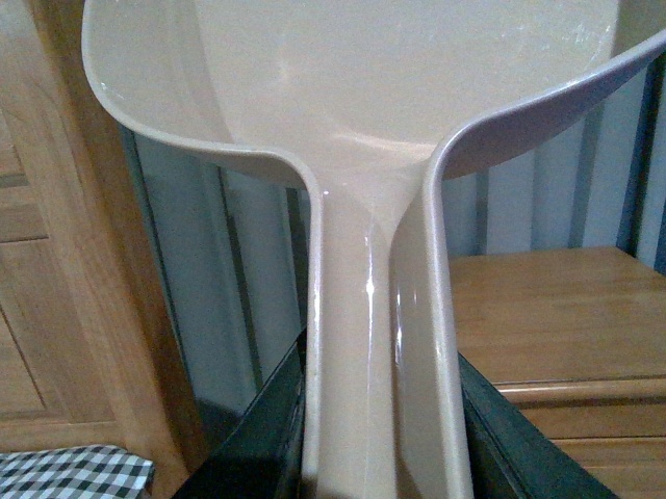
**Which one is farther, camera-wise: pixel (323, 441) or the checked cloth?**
Out of pixel (323, 441) and the checked cloth, the one further from the camera is the checked cloth.

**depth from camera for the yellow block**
There isn't a yellow block in this view.

